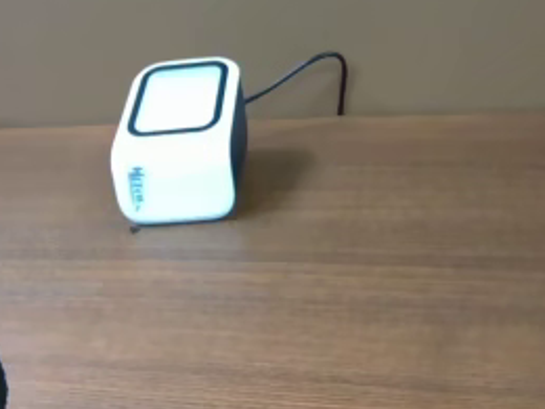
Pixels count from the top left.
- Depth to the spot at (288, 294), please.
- 16.6 in
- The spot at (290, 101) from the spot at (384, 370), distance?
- 13.6 in
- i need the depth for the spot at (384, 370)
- 14.0 in
